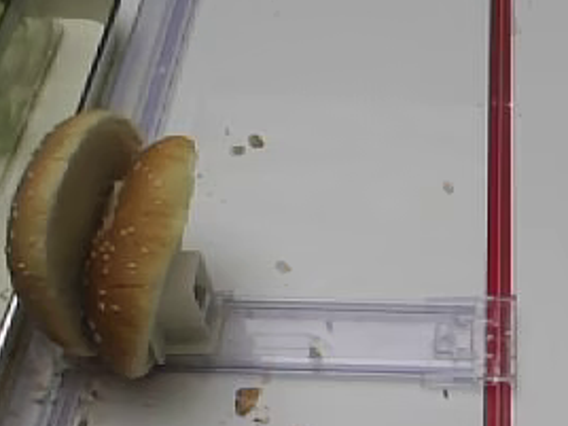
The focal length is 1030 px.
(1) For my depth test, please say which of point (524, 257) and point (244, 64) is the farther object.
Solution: point (244, 64)
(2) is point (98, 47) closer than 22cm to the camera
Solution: nope
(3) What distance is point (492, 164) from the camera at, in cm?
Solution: 46.2cm
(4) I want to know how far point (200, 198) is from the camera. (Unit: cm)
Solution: 47.0cm
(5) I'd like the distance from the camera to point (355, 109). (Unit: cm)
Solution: 49.5cm
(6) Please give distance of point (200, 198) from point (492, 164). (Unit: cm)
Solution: 13.2cm
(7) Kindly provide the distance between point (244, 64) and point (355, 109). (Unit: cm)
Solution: 6.5cm
